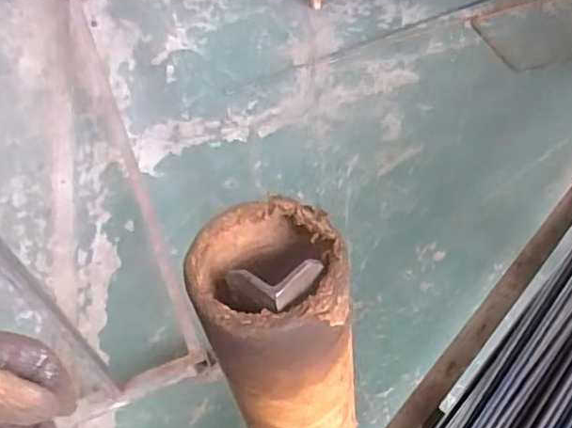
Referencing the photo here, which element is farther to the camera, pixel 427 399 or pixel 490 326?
pixel 490 326

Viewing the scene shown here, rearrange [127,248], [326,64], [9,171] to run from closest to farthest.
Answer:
1. [127,248]
2. [9,171]
3. [326,64]

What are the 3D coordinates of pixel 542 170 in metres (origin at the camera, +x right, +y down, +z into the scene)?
(0.770, -0.133, 1.731)

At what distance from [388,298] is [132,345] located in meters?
0.657

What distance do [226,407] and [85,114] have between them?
1259 mm

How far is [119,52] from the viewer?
7.600 ft

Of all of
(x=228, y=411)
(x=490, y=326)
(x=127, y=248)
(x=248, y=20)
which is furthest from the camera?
(x=248, y=20)

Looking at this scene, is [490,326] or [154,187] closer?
[490,326]

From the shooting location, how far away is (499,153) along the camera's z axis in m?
1.846

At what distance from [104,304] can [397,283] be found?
0.754 m

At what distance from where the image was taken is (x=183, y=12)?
251.7 centimetres

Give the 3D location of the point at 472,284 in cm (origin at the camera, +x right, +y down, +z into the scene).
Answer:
(48.8, 18.3, 150.8)

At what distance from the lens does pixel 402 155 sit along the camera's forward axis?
1881 millimetres

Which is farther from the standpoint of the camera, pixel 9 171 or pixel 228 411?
pixel 9 171

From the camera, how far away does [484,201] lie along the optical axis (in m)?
1.689

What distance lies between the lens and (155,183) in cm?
207.8

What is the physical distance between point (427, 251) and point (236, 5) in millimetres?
1389

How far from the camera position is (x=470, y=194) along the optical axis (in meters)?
1.716

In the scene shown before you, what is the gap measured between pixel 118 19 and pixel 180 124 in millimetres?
731

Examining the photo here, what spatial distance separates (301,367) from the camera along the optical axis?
0.323 m

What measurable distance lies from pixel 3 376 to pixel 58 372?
0.059m

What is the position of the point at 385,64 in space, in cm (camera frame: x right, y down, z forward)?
(35.2, -52.0, 212.3)

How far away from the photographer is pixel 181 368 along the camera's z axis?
1284 millimetres
